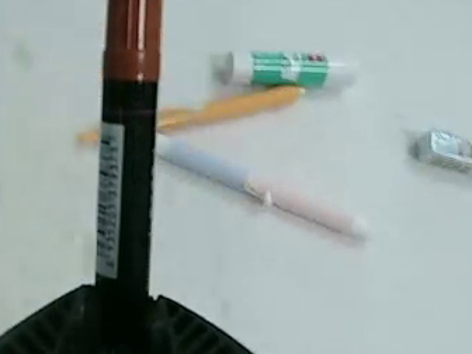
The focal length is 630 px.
need width of the glue stick at (x=284, y=68)
(in m) -> 0.021 m
Camera distance of the brown marker at (x=129, y=82)? (in m) -> It's roughly 0.109 m from the lens.
Kindly provide the distance between the yellow pencil at (x=214, y=114) and the pastel pen at (x=261, y=188). (in m) -> I get 0.053 m.
Report the longest visible dimension of the glue stick at (x=284, y=68). (in m) -> 0.087 m end to end.
